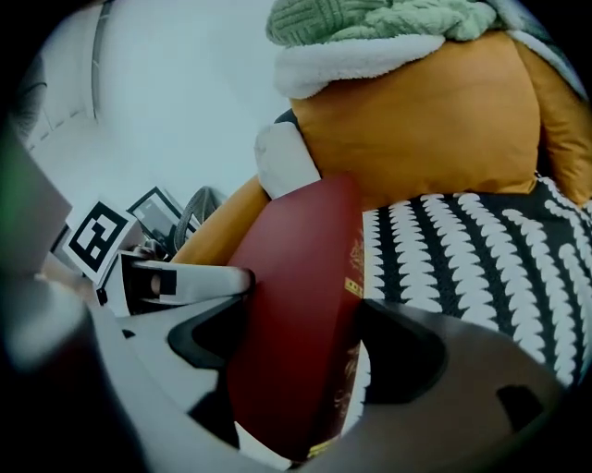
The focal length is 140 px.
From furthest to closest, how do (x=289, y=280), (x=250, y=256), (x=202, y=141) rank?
(x=202, y=141), (x=250, y=256), (x=289, y=280)

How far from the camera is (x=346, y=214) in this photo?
11.4cm

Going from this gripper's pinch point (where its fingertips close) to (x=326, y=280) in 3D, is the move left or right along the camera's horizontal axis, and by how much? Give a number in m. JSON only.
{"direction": "right", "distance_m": 0.024}

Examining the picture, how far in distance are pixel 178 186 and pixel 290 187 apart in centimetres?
109.7

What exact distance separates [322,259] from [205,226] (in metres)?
0.251

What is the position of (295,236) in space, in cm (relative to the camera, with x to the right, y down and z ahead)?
(-0.4, 0.2, 12.4)

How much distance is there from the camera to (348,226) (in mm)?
108

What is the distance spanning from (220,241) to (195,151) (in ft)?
2.278

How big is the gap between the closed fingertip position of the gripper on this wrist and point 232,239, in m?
0.188

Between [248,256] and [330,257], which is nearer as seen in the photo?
[330,257]

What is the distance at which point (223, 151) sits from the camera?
0.552 meters

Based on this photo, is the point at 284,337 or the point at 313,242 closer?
the point at 284,337

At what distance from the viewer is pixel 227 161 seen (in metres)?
0.587

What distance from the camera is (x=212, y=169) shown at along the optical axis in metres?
0.637

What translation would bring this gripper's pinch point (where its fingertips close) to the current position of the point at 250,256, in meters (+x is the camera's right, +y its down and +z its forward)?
(-0.041, -0.031, 0.026)

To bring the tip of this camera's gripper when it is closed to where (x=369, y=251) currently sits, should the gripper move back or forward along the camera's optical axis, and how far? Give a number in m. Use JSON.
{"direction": "forward", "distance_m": 0.108}

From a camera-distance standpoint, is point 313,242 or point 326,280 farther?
point 313,242

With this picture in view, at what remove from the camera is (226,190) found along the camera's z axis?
0.731 meters

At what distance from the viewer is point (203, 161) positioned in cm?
61.3

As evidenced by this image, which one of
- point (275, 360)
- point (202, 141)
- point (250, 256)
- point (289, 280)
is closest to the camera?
point (275, 360)

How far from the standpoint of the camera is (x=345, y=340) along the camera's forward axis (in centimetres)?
6.9

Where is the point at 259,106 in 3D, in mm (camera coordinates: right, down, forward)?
(-143, -454, 385)

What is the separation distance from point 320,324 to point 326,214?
0.087 m

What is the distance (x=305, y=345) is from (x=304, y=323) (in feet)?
0.041

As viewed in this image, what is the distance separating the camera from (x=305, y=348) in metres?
0.066

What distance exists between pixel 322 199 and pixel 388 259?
0.141 m

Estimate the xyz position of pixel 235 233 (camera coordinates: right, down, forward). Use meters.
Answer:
(-0.122, -0.001, 0.252)
